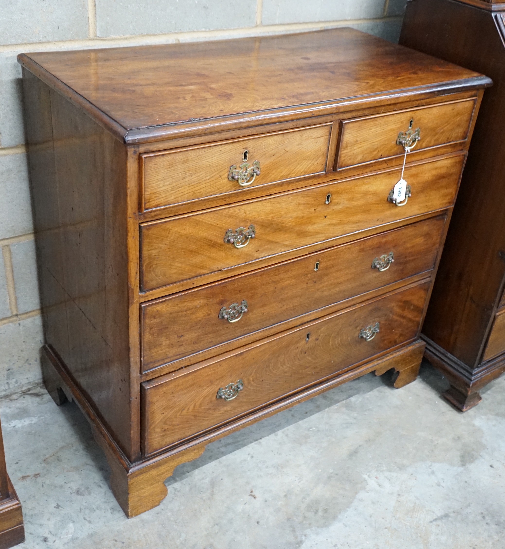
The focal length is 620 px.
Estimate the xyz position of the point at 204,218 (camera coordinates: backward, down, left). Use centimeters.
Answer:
(-145, -13, 11)

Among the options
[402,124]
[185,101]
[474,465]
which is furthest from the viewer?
[474,465]

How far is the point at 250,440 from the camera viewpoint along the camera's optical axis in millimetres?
2066

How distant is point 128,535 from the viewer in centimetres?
172

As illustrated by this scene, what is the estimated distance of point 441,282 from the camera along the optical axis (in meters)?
2.26

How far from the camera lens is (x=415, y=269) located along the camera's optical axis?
2.07 m

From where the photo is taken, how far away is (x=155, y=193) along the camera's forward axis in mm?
1337

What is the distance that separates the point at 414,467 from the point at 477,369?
0.45 meters

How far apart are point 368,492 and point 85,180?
125 cm

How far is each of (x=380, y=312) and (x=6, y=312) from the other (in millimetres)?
1215

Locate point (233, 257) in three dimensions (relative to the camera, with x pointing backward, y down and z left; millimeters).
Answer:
(-1561, -43, 47)

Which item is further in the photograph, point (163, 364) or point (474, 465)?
point (474, 465)

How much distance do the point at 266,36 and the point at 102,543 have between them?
160cm

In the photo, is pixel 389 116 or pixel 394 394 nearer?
pixel 389 116

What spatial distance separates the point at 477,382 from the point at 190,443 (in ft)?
3.54

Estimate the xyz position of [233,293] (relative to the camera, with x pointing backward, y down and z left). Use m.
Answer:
(-1.62, 0.05, 0.05)

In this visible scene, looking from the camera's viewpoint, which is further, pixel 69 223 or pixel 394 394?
pixel 394 394

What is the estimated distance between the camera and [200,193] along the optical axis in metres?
1.41

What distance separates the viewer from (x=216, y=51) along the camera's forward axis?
1813 millimetres

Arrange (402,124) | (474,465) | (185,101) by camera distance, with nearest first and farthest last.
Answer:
(185,101), (402,124), (474,465)

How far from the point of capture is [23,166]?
72.1 inches

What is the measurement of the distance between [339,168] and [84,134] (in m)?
0.65

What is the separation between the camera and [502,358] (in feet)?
7.54
